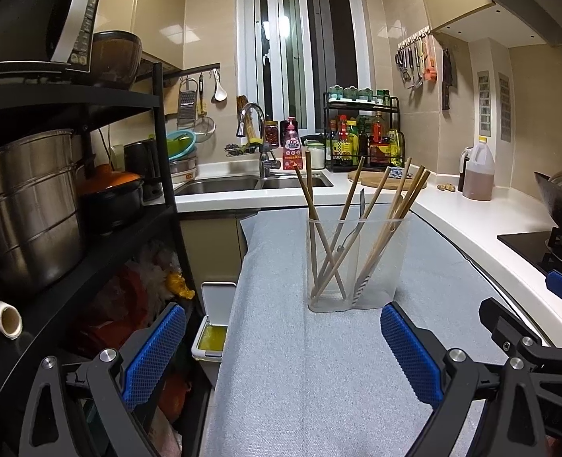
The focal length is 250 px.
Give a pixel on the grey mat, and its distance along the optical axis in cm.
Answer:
(323, 393), 22.8 cm

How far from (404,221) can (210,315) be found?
0.91 meters

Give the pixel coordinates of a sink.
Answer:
(252, 182)

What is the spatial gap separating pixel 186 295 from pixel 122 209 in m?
0.44

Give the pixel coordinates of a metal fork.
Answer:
(361, 208)

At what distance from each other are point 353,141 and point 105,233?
1143mm

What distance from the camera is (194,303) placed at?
91.9 centimetres

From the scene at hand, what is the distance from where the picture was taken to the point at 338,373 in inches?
9.98

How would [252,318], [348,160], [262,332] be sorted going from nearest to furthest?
1. [262,332]
2. [252,318]
3. [348,160]

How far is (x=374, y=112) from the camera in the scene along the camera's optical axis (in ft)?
3.85

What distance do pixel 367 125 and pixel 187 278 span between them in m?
1.16

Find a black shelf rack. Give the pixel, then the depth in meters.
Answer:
[112,242], 0.518 meters

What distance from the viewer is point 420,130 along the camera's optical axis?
94.0 centimetres

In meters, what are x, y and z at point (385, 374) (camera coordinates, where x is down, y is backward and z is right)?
(0.177, -0.240, 0.127)

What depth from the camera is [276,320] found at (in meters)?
0.35

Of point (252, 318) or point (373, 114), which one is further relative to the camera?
point (373, 114)

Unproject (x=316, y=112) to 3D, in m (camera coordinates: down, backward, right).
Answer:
(-0.678, -1.301, 0.204)

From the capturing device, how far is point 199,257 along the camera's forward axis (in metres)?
0.90

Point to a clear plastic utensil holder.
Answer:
(357, 264)

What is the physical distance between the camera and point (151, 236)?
63.5 centimetres

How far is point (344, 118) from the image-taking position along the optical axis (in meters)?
1.10

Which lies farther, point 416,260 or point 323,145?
point 323,145
